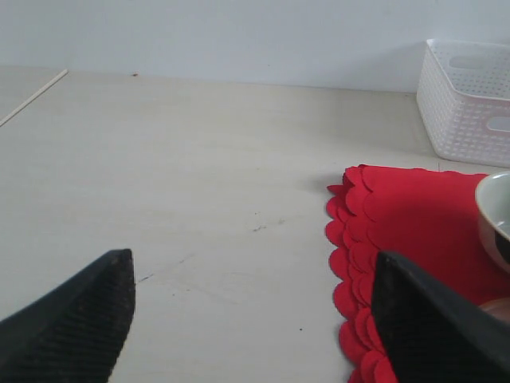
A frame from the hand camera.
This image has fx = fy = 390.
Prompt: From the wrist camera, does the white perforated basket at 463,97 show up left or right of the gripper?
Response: right

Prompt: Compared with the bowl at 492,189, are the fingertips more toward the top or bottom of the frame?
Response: bottom

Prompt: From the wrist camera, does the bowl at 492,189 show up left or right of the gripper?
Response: right

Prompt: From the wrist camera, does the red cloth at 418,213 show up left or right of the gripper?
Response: right

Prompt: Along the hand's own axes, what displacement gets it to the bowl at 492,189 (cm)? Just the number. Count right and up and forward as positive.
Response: [19.5, -5.5, 20.0]

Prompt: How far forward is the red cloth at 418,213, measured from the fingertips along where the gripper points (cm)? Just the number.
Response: 21.5

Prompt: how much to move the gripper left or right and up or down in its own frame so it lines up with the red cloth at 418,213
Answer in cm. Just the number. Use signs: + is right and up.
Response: [14.5, -8.4]

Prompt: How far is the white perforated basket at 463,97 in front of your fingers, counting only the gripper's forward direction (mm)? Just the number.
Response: 304

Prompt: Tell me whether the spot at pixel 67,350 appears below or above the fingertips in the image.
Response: below

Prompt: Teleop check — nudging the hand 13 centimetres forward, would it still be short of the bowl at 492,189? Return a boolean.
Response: true

